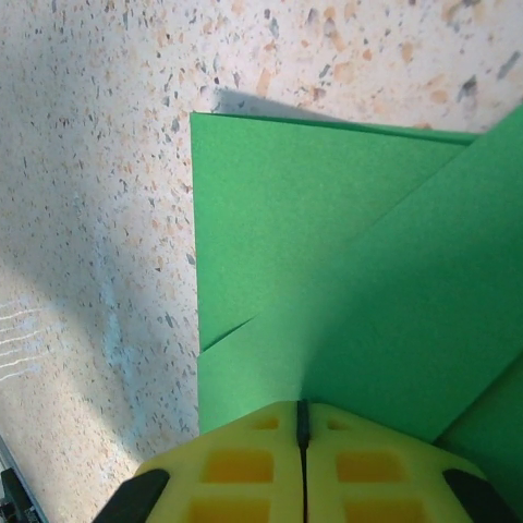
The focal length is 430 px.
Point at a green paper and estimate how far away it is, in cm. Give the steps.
Location: (404, 326)
Opposite edges: (382, 219), (501, 371)
Span in the image = sqrt((501 - 382)**2 + (371 - 219)**2) = 193 px
Actual span ~ 2.9 cm
Depth = focal length * actual span / span in the image = 430 * 2.9 / 193 = 6.5 cm
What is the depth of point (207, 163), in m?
0.097
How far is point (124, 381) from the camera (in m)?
0.169
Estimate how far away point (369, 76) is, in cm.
6.8
